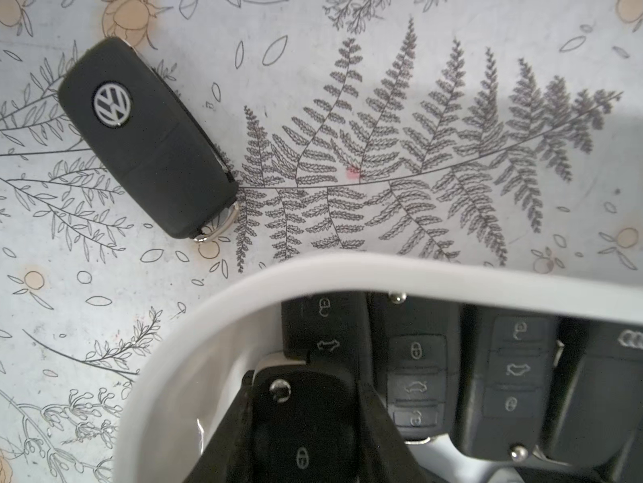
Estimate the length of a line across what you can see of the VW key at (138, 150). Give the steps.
True span: about 3.4 cm
Edges: (110, 173), (188, 111)
Apparent span = sqrt((188 - 110)^2 + (173 - 111)^2) = 100 px
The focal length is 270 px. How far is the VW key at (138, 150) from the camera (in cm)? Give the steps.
Depth = focal length * true span / apparent span = 270 * 3.4 / 100 = 9.2 cm
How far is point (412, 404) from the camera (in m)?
0.103
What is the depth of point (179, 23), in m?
0.101
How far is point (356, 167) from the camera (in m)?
0.108
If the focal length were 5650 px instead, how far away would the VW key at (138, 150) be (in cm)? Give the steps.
Depth = focal length * true span / apparent span = 5650 * 3.4 / 100 = 192.1 cm
